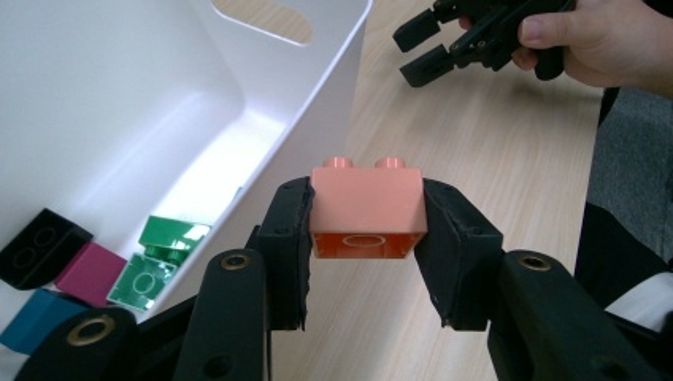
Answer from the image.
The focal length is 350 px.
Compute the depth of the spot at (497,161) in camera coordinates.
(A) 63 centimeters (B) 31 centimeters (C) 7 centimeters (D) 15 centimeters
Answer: (B)
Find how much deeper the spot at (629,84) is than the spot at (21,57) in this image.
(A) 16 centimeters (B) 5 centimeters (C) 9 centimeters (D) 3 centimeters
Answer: (C)
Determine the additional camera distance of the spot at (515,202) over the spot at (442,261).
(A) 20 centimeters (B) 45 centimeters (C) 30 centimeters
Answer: (A)
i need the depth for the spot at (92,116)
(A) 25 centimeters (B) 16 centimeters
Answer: (A)
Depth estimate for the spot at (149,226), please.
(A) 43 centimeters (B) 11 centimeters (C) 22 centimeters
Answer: (C)
